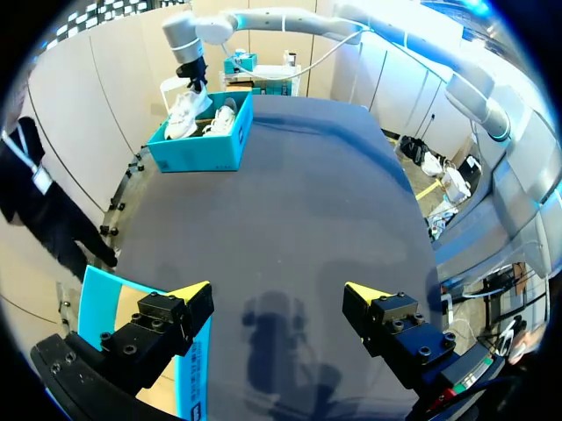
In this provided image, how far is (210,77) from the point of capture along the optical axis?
1.98 metres

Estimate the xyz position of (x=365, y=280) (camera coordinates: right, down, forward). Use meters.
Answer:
(0.214, 0.161, 0.403)

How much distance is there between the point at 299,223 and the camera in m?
0.48

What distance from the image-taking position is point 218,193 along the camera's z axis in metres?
0.53

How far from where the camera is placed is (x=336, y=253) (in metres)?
0.44

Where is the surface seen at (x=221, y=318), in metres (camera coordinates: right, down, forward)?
(-0.126, 0.229, 0.349)

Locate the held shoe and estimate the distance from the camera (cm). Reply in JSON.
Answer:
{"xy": [185, 109], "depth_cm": 49.9}

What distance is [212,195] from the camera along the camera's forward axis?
52.4cm

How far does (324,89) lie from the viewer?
1843 millimetres

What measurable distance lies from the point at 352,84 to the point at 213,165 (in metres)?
2.08

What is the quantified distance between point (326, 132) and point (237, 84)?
4.920 ft

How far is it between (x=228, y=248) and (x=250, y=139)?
443mm

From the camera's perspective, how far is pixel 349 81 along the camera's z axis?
164.7 centimetres

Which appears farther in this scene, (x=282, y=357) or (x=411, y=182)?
(x=411, y=182)

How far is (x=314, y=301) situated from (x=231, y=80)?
213.5cm

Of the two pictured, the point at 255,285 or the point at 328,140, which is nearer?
the point at 255,285

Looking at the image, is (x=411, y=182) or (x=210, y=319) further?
(x=411, y=182)

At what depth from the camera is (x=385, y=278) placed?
0.40 metres
